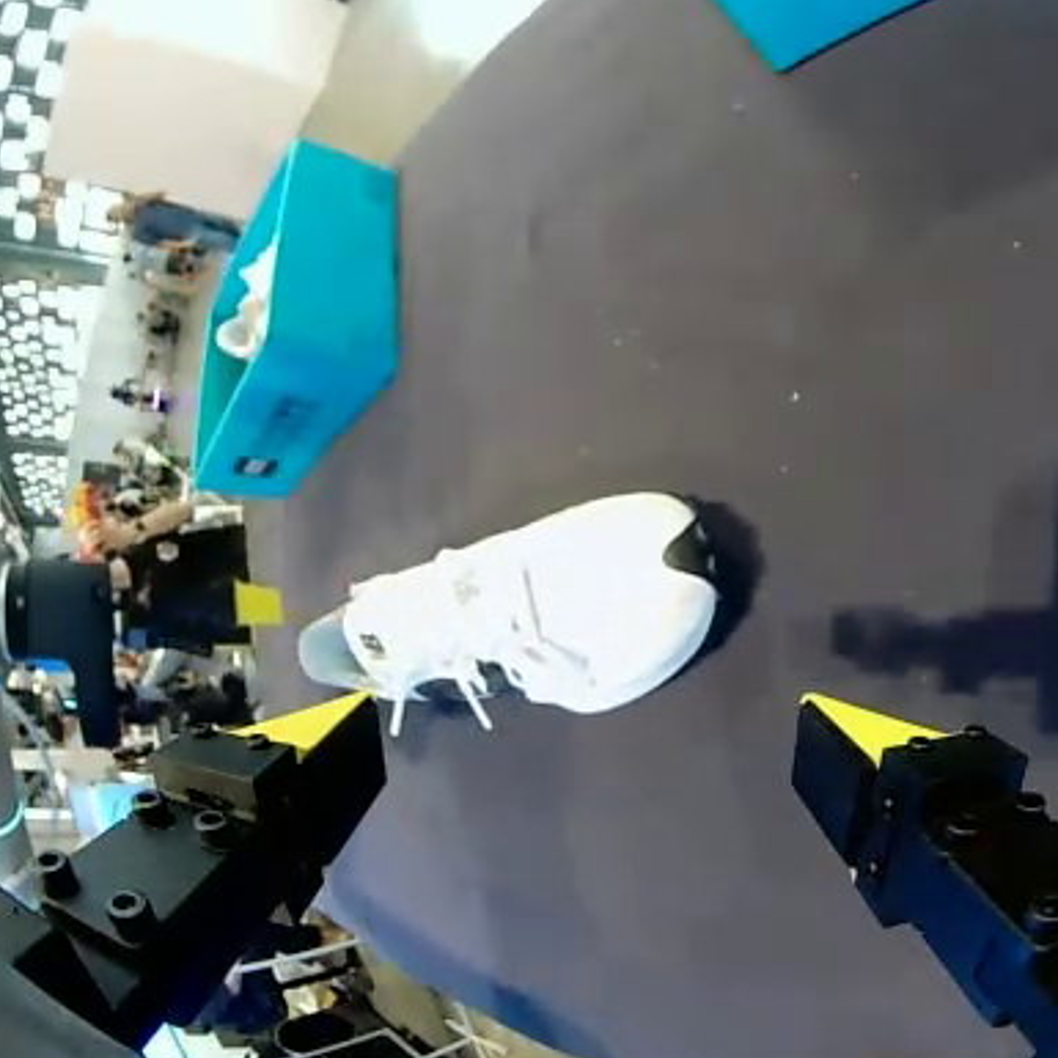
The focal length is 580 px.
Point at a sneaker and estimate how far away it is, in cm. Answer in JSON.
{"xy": [537, 600], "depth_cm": 26.6}
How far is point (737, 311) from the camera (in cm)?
28.5
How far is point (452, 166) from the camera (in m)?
0.51
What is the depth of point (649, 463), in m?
0.32
